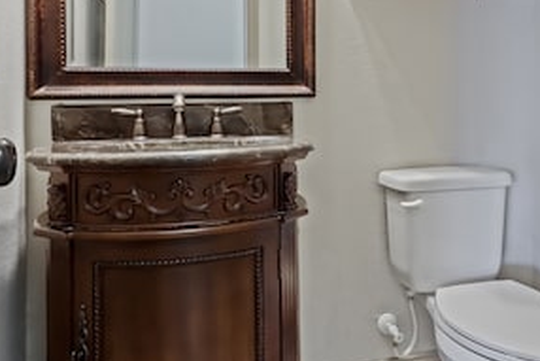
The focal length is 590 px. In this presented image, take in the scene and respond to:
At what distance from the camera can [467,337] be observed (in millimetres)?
1492

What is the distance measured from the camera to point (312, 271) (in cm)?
200

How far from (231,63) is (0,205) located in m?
0.73

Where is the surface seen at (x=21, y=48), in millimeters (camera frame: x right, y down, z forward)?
(-659, -367, 1694)

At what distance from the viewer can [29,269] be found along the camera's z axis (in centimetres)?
184

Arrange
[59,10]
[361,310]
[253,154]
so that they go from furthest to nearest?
[361,310] → [59,10] → [253,154]

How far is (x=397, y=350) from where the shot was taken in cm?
208

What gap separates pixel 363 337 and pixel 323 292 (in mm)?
217

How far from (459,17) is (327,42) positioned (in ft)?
1.62

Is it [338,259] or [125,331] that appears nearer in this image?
[125,331]

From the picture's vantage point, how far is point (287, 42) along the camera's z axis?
1.86 m

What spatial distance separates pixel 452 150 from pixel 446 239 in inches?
13.0

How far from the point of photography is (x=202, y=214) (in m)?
1.39

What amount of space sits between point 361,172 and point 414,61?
42 cm

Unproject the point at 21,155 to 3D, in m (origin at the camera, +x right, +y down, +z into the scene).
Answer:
(-0.65, -0.08, 1.74)

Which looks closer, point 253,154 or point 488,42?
point 253,154

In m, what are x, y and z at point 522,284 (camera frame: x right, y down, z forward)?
(0.85, 0.35, 1.93)

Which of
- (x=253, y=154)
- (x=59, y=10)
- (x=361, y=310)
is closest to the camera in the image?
(x=253, y=154)

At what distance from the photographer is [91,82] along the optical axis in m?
1.79

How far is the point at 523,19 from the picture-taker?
6.49 ft

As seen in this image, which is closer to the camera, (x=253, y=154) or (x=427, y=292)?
(x=253, y=154)

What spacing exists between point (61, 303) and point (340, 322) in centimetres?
93

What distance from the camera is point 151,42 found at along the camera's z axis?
1817 mm
